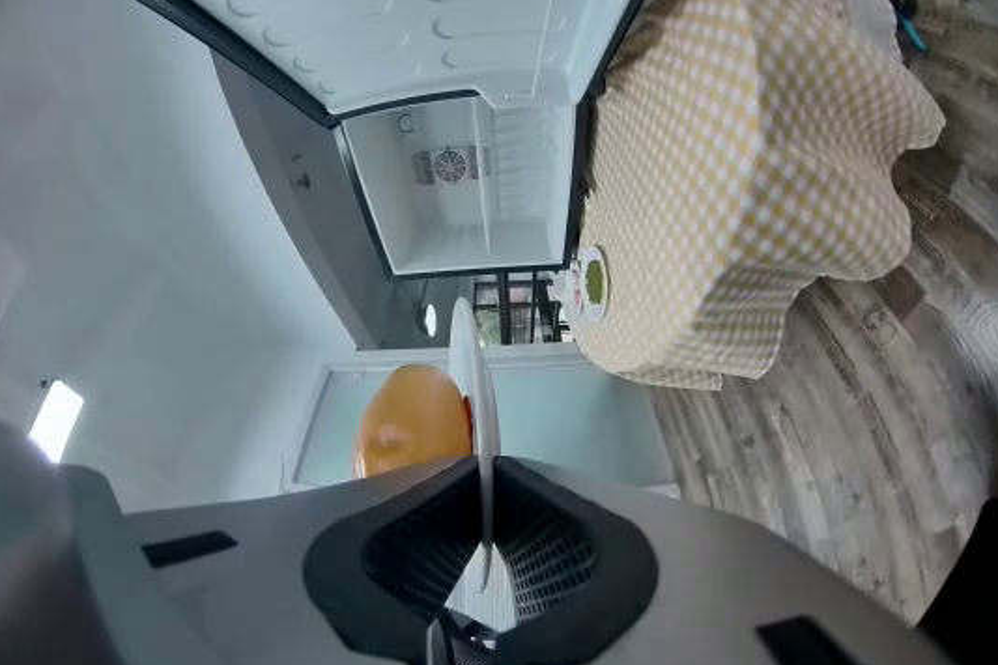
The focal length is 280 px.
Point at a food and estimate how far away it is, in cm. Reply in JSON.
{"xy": [417, 419], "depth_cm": 12.3}
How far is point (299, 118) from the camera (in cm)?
211.1
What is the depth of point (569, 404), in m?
1.827
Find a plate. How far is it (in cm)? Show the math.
Position in the image: (591, 254)
Opposite edges: (591, 247), (597, 321)
Span in pixels = √((597 − 591)² + (321 − 247)²) = 74 px
True span ≈ 15.6 cm
Depth = focal length × true span / span in pixels = 280 × 15.6 / 74 = 59.0 cm
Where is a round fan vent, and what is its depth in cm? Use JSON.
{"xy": [451, 165], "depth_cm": 68.2}
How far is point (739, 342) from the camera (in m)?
0.290
